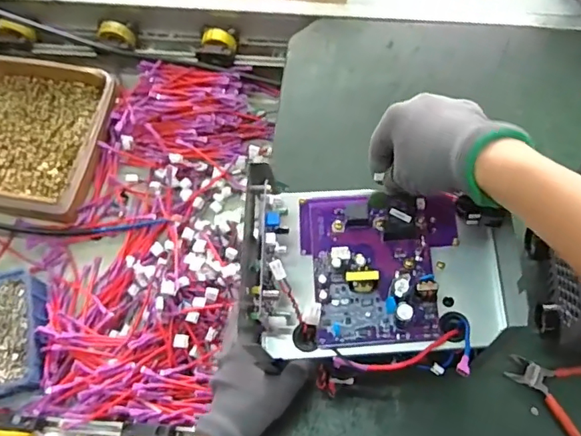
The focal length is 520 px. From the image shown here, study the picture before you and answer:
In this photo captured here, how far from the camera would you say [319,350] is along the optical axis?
416 mm

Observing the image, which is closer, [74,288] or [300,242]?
[300,242]

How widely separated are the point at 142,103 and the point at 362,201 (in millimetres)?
458

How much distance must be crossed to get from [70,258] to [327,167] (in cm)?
37.0

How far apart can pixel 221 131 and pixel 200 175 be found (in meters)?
0.072

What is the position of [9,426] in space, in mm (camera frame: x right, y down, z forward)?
(-302, 233, 598)

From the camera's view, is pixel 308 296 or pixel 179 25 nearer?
pixel 308 296

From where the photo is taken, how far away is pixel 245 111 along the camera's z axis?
0.784 m

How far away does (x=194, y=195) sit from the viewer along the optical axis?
73.8 cm

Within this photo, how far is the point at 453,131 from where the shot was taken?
1.134ft

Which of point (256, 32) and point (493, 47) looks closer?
point (493, 47)

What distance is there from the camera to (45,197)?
0.742 metres

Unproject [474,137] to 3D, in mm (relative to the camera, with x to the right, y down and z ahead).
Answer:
(123, -52, 335)

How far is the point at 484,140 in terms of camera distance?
33.3cm

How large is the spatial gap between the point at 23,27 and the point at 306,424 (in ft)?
2.338

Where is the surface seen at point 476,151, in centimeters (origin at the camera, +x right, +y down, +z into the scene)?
(12.4, -4.3, 33.4)

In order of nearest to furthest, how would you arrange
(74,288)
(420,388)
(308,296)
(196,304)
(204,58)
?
(308,296)
(420,388)
(196,304)
(74,288)
(204,58)

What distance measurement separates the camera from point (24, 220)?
0.774 meters

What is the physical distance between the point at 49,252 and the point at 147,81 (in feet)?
0.892

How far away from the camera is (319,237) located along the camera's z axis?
1.456ft

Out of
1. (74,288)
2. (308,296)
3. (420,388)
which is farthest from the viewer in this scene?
(74,288)

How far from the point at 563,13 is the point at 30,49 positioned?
76.6 centimetres

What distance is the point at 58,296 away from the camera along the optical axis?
711mm
